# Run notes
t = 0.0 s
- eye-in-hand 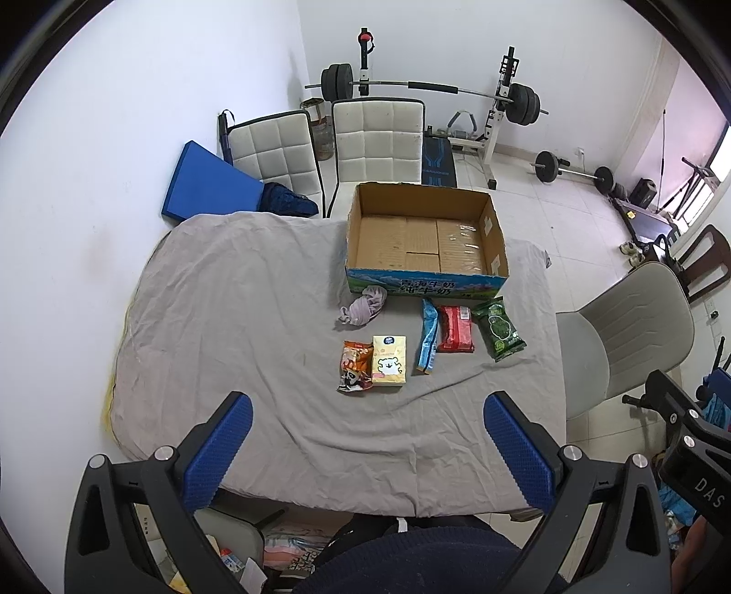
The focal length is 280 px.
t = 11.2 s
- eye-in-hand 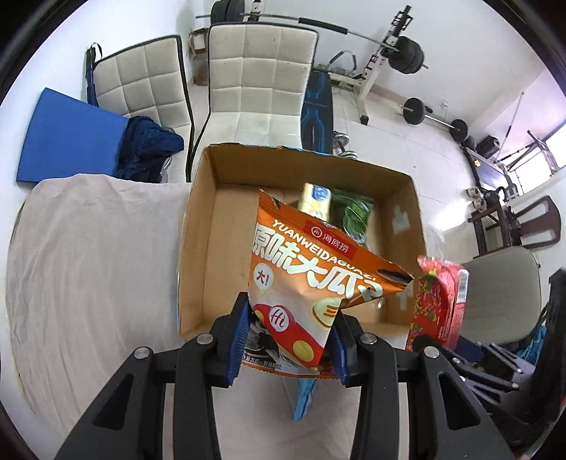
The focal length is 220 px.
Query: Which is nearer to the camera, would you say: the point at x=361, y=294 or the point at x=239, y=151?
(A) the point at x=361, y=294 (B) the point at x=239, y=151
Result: A
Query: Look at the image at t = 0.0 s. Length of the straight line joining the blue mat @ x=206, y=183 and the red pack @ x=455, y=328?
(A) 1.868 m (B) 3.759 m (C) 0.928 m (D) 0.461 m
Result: C
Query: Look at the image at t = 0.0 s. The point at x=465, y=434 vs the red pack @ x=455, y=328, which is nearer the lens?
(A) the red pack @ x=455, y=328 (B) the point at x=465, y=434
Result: B
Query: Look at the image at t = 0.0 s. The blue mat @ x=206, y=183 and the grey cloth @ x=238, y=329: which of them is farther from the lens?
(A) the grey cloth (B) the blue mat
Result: B
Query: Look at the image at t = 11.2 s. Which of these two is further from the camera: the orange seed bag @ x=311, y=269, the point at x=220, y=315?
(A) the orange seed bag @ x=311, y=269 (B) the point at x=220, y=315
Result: B
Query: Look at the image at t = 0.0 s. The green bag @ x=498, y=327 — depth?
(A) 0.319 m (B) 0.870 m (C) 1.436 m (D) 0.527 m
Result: D
